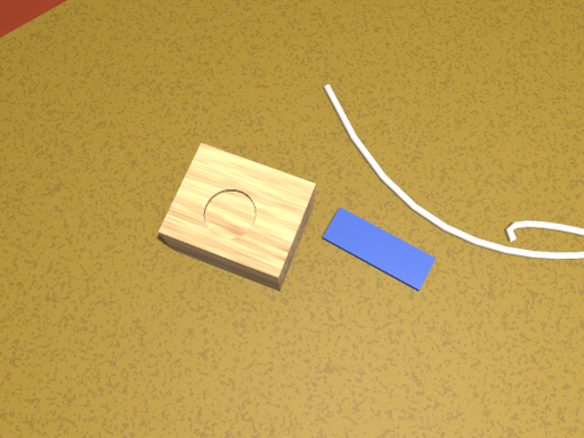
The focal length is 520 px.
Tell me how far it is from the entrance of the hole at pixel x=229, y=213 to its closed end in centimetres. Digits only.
0.4
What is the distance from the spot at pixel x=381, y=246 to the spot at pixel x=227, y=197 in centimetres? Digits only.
9.7
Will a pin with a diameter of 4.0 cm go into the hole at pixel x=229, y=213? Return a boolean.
false
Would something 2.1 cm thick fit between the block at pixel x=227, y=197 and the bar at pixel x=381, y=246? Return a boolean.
false
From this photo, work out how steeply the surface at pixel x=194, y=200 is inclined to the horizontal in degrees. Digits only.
0
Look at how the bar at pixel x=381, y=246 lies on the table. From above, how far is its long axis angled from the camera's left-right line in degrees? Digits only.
30
